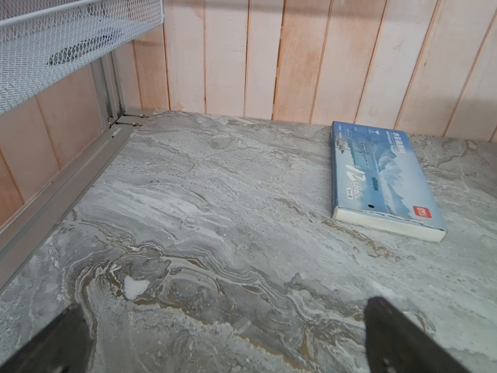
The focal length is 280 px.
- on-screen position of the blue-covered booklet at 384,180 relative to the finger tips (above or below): above
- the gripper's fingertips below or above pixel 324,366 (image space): above
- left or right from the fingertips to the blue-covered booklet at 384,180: right
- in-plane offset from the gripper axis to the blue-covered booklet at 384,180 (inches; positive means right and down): [6.9, 3.3]
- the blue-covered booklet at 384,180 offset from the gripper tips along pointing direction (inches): 8.0
